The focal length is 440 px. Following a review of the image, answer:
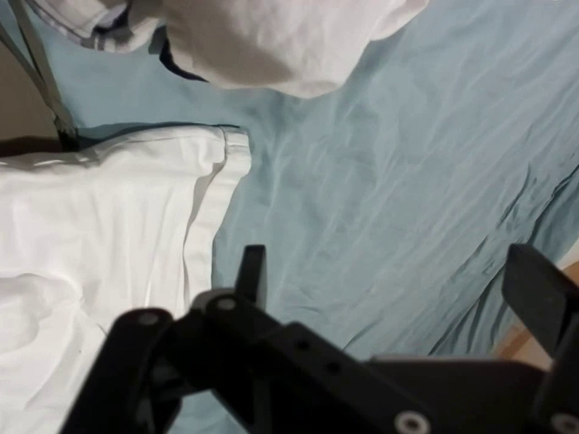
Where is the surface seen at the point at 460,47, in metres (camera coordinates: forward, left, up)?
(0.552, -0.216, 0.214)

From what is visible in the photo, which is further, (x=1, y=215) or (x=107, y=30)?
(x=1, y=215)

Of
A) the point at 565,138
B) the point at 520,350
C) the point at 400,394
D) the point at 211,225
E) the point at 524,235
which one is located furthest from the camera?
the point at 520,350

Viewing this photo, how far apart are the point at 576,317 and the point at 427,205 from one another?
0.721m

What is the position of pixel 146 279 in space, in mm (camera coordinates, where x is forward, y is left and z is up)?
(440, 140, -61)

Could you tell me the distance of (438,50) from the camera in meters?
0.528

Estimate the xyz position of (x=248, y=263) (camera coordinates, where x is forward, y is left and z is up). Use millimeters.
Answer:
(141, 13, -15)

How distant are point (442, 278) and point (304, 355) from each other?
1.155m

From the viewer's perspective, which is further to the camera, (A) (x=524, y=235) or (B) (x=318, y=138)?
(A) (x=524, y=235)

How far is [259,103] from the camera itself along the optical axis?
41.7 centimetres

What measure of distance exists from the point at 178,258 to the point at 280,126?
171 mm

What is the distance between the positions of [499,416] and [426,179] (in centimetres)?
68.8

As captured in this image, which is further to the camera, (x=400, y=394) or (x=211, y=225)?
(x=211, y=225)

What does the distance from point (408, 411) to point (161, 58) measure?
31.4cm

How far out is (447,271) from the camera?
114.5 cm

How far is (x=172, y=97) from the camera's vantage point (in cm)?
35.5

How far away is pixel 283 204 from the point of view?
0.545 m

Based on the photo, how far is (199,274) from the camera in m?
0.483

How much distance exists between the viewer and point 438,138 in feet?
2.196

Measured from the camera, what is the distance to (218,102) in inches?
15.12

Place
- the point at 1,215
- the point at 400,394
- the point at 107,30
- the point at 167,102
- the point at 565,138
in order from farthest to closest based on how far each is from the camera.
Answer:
the point at 565,138, the point at 167,102, the point at 1,215, the point at 107,30, the point at 400,394

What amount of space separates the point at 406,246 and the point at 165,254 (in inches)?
21.64

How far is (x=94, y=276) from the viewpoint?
40.2 cm
